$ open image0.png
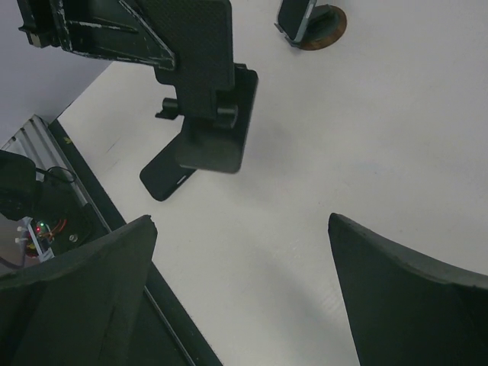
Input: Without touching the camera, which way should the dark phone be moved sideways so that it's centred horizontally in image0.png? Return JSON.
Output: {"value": "right"}
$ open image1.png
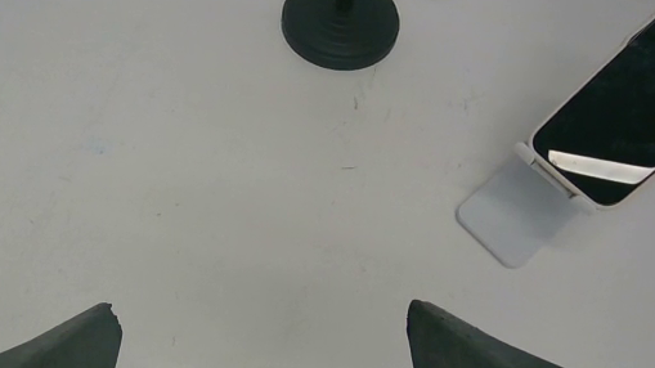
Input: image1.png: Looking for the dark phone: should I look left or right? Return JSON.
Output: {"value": "right"}
